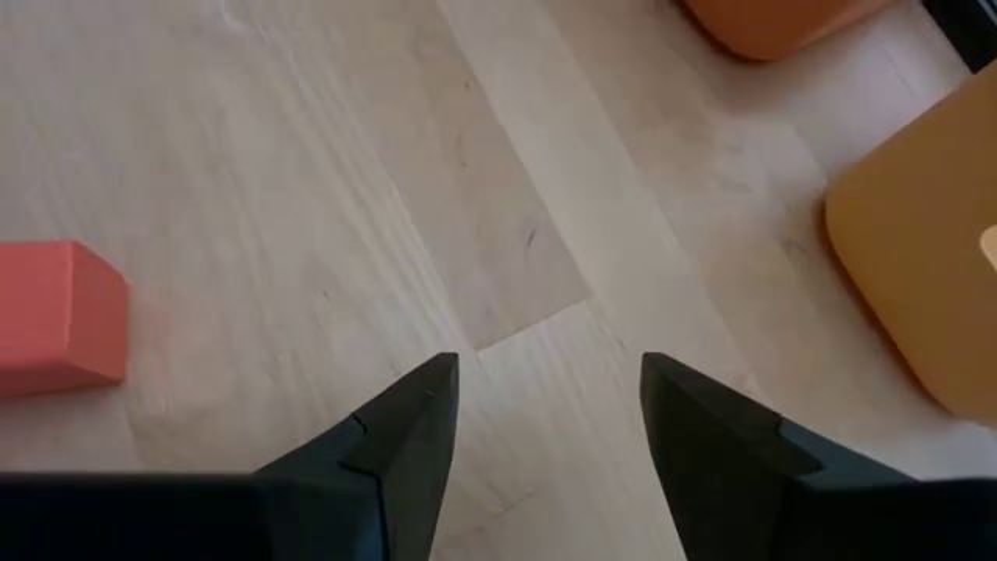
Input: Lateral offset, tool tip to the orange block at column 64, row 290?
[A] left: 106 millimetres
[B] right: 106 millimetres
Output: [A] left: 106 millimetres
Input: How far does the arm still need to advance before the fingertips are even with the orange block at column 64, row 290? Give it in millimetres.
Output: 6 millimetres
